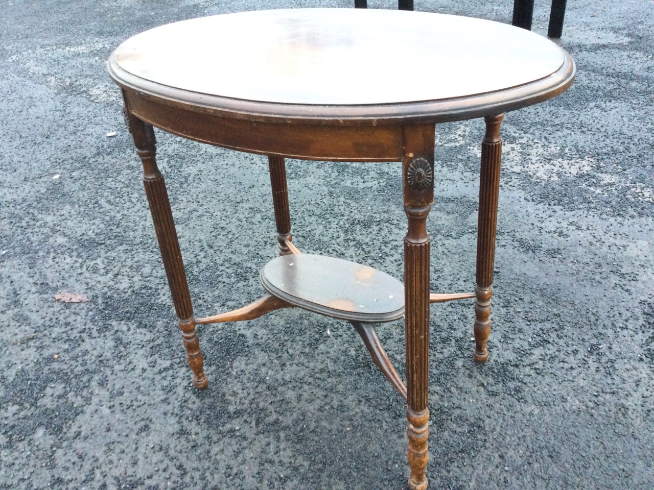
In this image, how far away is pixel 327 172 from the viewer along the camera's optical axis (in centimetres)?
290

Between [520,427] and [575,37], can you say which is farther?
[575,37]

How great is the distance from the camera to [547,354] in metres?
1.71

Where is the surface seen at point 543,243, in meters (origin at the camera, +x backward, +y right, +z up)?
(-2.23, 0.86, 0.01)

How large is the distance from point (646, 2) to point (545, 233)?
417 centimetres

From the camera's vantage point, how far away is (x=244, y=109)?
0.96m

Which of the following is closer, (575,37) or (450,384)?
(450,384)

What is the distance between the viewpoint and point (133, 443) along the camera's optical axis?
149 centimetres

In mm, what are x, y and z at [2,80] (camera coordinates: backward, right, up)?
(-4363, -2515, 1278)

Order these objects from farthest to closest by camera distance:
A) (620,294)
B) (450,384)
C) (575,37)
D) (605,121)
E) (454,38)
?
(575,37) → (605,121) → (620,294) → (450,384) → (454,38)

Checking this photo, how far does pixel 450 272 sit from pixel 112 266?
4.32 feet

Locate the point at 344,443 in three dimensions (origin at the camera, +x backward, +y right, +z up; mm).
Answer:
(-1465, 46, -517)

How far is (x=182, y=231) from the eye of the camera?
8.06 feet

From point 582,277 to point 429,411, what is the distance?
889 millimetres

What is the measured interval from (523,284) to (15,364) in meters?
1.72

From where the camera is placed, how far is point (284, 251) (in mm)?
2076

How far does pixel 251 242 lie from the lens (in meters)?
2.37

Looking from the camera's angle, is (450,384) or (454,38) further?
(450,384)

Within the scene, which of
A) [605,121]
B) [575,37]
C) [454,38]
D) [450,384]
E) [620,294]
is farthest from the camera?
[575,37]

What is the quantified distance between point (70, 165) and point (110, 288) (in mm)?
1300

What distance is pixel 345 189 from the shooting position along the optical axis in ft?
8.96

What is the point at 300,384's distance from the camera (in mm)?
1662

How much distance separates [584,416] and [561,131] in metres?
2.03
